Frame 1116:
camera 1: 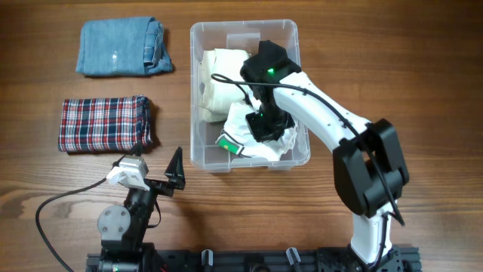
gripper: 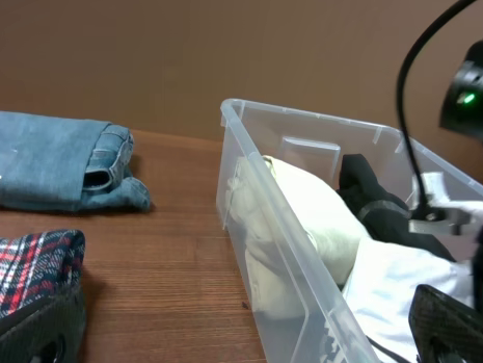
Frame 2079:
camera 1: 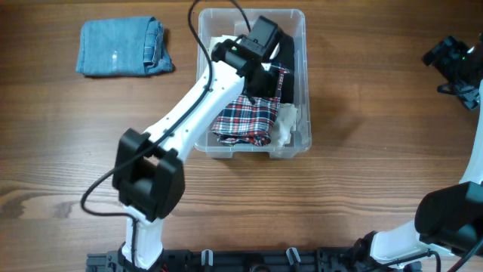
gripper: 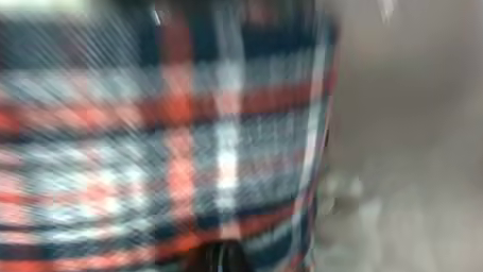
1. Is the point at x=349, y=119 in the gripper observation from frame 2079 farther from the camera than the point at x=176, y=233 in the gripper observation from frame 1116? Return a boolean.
false
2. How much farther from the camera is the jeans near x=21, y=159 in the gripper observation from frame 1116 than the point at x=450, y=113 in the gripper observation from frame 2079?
108 mm
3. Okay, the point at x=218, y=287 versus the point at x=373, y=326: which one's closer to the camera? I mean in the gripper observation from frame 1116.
the point at x=373, y=326
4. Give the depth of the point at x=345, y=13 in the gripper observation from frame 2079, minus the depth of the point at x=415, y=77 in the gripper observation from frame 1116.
-386 mm
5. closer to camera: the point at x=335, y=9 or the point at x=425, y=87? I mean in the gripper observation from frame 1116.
the point at x=335, y=9
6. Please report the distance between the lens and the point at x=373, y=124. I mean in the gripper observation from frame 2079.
244 mm
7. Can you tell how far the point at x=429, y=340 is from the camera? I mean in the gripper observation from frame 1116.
84 mm
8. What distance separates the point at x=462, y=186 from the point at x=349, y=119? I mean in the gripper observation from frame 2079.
108 mm
